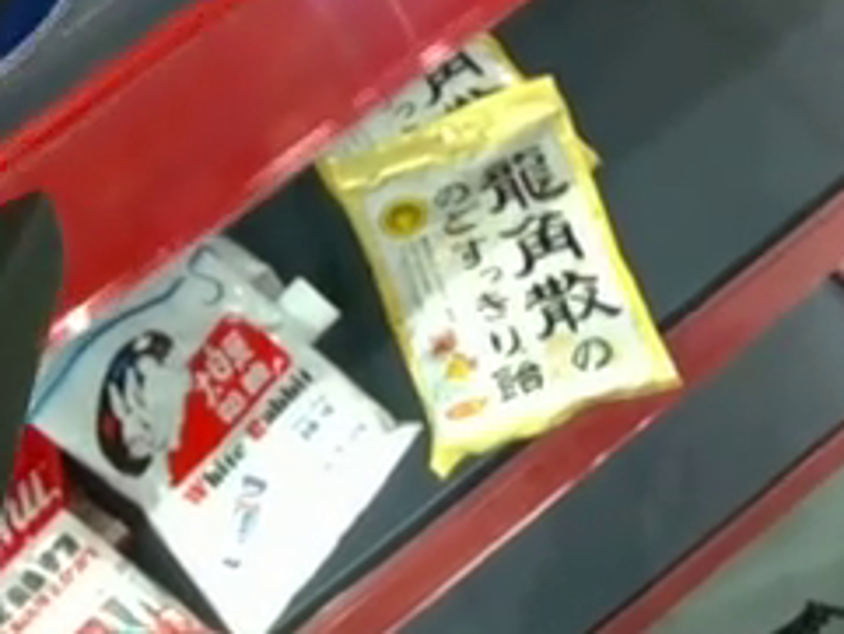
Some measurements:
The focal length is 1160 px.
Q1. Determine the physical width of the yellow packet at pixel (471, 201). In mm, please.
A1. Around 126 millimetres across.

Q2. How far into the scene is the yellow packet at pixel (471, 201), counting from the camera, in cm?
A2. I'd say 62.9 centimetres.

